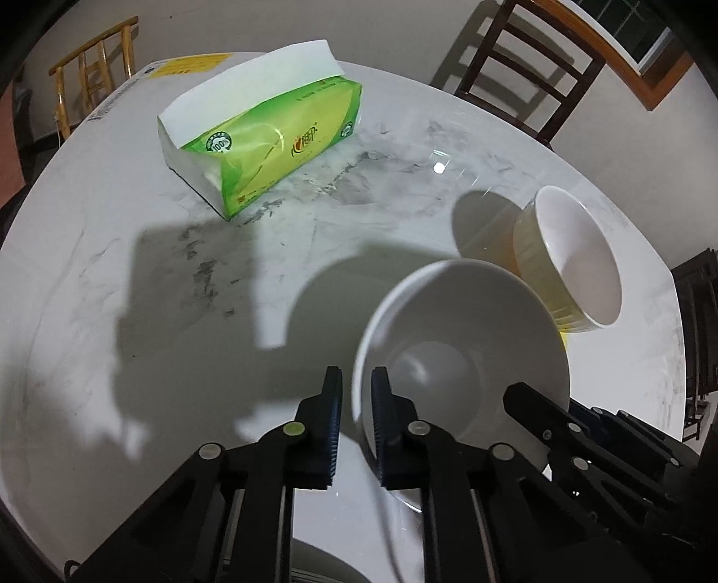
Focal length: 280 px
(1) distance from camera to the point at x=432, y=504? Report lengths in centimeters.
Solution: Approximately 4.9 cm.
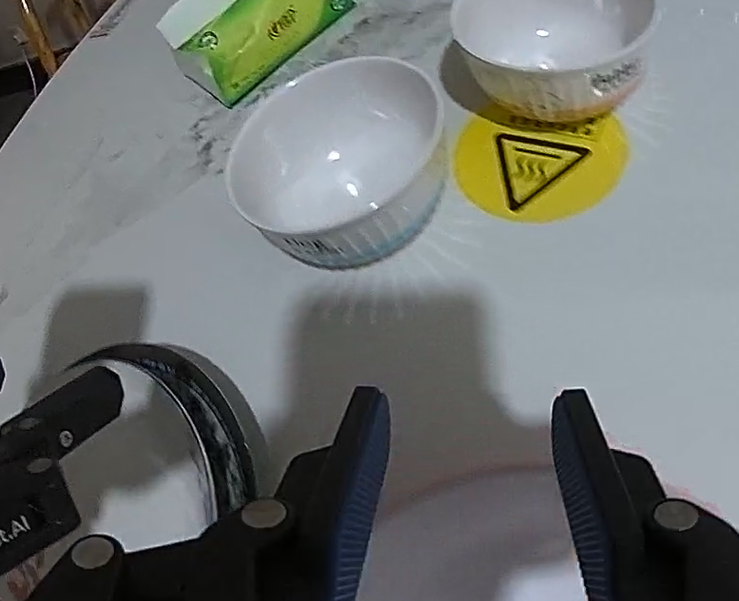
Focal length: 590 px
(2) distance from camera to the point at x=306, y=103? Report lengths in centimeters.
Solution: Approximately 31.4 cm.
